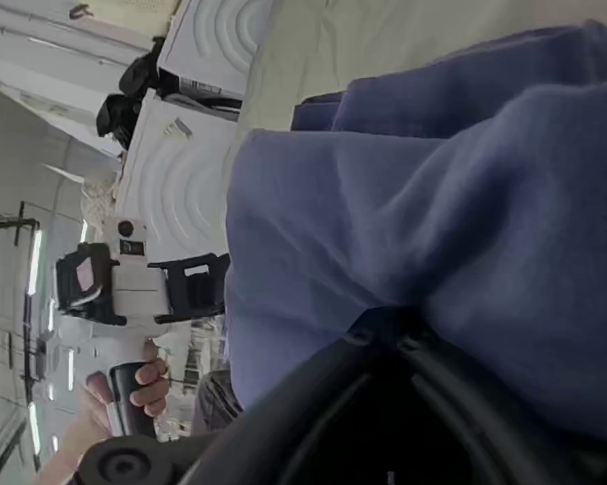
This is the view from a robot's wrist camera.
Input: which is nearer, pixel <171, 239> or pixel <493, 233>
A) pixel <171, 239> B) pixel <493, 233>
Output: B)
Input: which is nearer, pixel <603, 218> or pixel <215, 32>
A) pixel <603, 218> B) pixel <215, 32>
Output: A)
Input: which is nearer, pixel <118, 15> or pixel <342, 383>
A) pixel <342, 383> B) pixel <118, 15>
Output: A)
